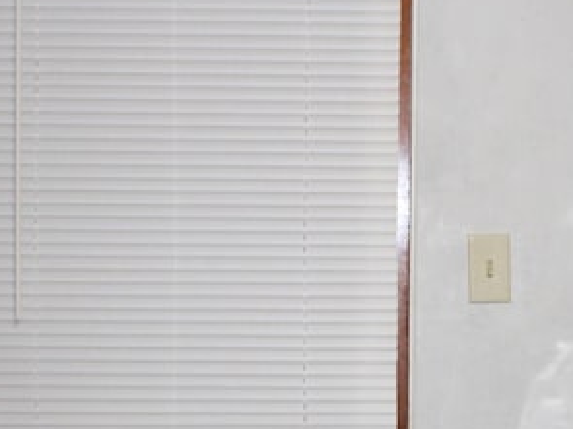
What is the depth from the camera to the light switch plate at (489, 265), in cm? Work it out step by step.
Edges: (488, 233), (489, 303)
True size parallel to the image plane ≈ 13.4 cm
Size in the image = sqrt((489 - 488)^2 + (303 - 233)^2) = 70 px
Focal length ≈ 1460 px
Distance from the camera = focal length * true size / size in the image = 1460 * 13.4 / 70 = 279.5 cm
